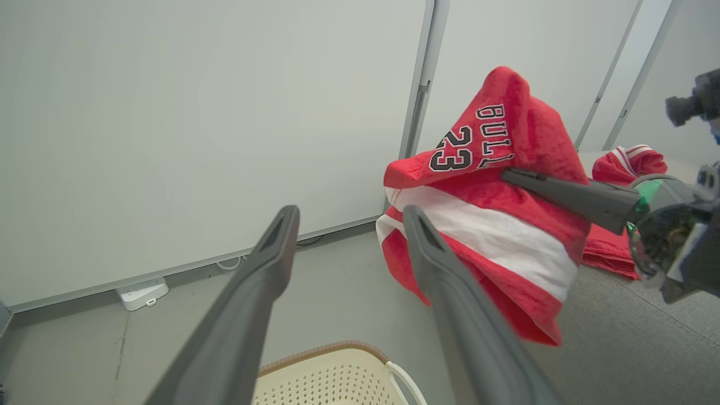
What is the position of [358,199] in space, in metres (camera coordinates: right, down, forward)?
(-0.001, 0.016, 0.830)

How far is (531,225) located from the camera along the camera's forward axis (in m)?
0.178

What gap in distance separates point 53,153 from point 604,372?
2.937ft

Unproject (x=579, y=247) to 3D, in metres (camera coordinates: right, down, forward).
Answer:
(0.140, 0.034, 0.170)

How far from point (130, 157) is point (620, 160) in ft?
2.816

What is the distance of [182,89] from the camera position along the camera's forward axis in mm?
488

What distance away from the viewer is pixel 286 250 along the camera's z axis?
0.085 meters

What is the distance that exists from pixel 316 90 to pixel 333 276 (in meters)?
0.487

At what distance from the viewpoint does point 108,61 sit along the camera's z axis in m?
0.419

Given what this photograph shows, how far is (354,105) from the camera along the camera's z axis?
0.677 meters

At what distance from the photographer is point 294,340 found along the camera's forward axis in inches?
23.31

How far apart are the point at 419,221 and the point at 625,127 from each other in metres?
1.668

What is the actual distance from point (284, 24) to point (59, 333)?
79.3 cm

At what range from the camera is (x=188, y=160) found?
21.55 inches

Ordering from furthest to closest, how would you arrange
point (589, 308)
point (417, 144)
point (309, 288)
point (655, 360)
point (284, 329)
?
point (417, 144) > point (309, 288) > point (284, 329) > point (589, 308) > point (655, 360)

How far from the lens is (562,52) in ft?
3.175

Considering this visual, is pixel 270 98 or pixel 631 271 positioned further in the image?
pixel 270 98

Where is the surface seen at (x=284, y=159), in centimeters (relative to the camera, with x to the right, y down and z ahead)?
(-17.5, -8.2, 65.0)

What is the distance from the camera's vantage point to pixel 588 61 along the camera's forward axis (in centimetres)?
106.9

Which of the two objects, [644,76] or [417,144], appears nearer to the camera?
[417,144]

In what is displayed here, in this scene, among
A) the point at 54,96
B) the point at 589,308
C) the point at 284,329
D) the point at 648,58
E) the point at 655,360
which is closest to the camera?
the point at 655,360

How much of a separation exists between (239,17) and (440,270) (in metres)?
0.580

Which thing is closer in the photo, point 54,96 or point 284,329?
point 54,96
